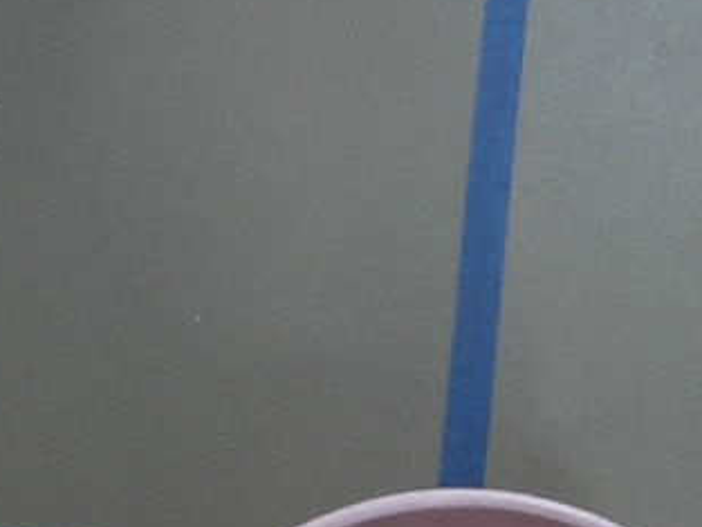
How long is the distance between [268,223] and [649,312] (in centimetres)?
8.8

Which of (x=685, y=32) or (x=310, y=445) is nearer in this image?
(x=310, y=445)

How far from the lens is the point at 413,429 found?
22.4 centimetres

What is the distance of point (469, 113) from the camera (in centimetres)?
24.0

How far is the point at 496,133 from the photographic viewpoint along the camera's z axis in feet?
0.778

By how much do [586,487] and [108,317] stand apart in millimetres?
110

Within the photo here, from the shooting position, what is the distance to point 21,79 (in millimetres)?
238

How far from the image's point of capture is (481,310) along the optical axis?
229 mm

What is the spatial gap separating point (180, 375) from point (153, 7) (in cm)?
8.3

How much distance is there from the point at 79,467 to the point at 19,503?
0.55 inches

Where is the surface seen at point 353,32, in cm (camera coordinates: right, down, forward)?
(0.1, -5.2, 24.2)

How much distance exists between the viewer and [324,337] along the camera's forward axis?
0.227 metres

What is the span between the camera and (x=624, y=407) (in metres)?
0.226

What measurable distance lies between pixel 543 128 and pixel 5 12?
0.123 metres

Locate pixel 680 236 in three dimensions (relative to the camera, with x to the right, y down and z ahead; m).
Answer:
(0.075, -0.006, 0.235)

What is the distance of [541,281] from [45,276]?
108 millimetres

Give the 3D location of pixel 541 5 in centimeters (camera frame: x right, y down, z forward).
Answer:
(4.5, -6.0, 24.5)

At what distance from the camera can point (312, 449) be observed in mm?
222

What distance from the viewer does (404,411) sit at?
0.225 meters
